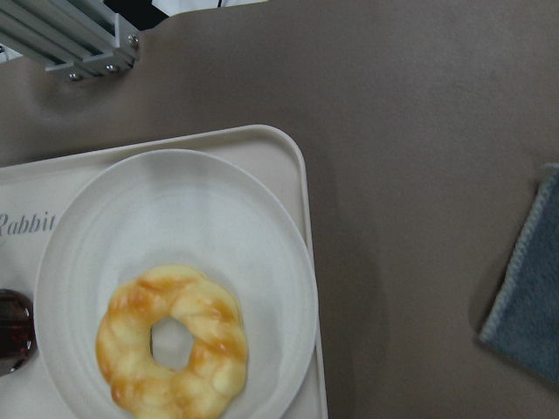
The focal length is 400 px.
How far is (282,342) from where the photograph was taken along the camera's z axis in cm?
25.8

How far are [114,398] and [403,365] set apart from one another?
18.2 centimetres

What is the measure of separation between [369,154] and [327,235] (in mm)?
59

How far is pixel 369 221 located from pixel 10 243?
11.31 inches

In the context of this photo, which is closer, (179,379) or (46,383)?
(179,379)

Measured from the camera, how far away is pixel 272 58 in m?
0.289

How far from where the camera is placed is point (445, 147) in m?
0.252

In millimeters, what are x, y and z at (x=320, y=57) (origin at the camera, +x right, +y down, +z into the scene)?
(27, -105, 279)

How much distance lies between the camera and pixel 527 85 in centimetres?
24.3

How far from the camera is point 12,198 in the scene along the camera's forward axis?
335 millimetres

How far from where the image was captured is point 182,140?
0.293m

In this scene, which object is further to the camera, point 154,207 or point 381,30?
point 154,207

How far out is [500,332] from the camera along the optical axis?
22.2 cm

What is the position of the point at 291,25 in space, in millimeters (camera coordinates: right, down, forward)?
(8, -130, 287)

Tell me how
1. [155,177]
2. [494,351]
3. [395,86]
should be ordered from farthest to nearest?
1. [155,177]
2. [395,86]
3. [494,351]

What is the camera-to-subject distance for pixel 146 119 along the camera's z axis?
31.1 cm

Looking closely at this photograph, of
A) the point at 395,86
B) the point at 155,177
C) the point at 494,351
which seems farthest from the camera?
the point at 155,177

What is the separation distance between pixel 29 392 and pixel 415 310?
28.5cm

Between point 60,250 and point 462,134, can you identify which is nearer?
point 462,134

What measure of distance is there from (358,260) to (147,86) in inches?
8.15

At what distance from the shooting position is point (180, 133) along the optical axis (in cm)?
30.2

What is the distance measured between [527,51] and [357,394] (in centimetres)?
23.5

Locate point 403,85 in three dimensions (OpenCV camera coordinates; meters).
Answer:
(0.080, -0.080, 0.263)
